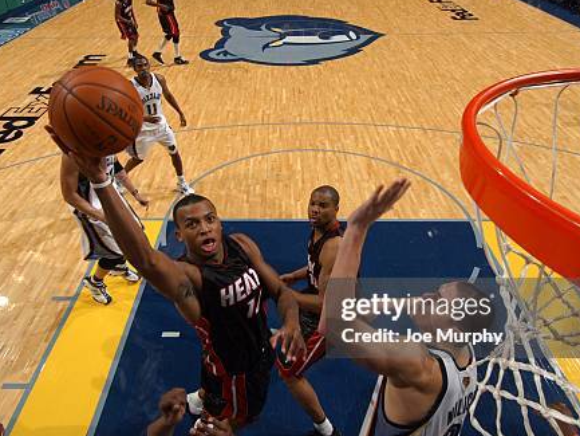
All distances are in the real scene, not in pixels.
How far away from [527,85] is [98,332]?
355cm

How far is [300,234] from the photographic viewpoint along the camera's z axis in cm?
539

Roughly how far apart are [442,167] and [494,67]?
461 cm

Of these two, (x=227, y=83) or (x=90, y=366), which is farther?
(x=227, y=83)

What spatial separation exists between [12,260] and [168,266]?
141 inches

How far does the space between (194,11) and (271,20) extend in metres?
2.86

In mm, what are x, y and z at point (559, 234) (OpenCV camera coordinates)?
(810, 50, 1630)

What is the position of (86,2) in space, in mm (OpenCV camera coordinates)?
(-6771, -7165, 16909)

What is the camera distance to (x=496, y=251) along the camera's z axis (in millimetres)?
5112

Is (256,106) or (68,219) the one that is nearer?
(68,219)

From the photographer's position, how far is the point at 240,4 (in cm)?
1602

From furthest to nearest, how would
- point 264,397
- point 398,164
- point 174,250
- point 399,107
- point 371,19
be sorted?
point 371,19, point 399,107, point 398,164, point 174,250, point 264,397

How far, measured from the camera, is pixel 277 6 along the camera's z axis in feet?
51.1

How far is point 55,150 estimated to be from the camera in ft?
24.1

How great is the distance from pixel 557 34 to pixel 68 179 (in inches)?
488

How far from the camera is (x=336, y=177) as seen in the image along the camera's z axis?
21.5 ft

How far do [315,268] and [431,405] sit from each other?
1592mm

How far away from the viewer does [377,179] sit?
6.54 meters

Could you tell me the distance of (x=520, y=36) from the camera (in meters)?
12.4

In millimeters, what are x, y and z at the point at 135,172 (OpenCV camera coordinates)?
(-2051, -605, 6768)

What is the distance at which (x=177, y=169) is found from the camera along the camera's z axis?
6.10 metres

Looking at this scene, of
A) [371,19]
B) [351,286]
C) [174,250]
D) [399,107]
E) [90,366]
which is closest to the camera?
[351,286]

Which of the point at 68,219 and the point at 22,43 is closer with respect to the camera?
the point at 68,219
